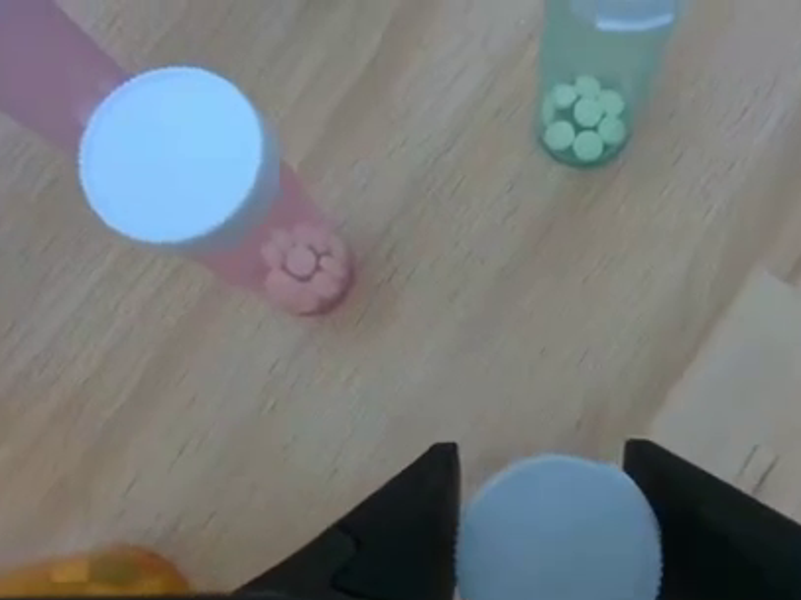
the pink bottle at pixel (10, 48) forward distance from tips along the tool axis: 0.8 inches
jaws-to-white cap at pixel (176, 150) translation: 2.0 inches left; 2.1 inches up; 0.2 inches back
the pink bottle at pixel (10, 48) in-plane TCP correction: 3.5 inches left; 2.7 inches up
